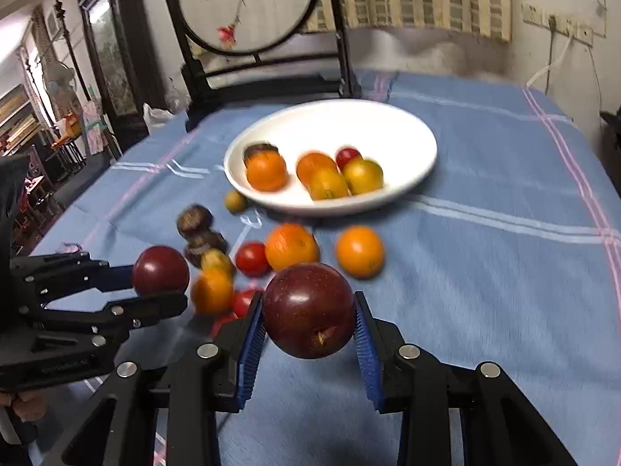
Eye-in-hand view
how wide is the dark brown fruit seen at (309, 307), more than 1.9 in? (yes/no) No
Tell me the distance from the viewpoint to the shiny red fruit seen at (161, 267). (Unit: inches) 6.1 in
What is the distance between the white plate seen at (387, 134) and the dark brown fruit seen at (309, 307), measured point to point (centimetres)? 31.8 cm
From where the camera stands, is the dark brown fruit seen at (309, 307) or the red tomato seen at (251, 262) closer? The dark brown fruit
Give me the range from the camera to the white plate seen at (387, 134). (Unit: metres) 0.353 m
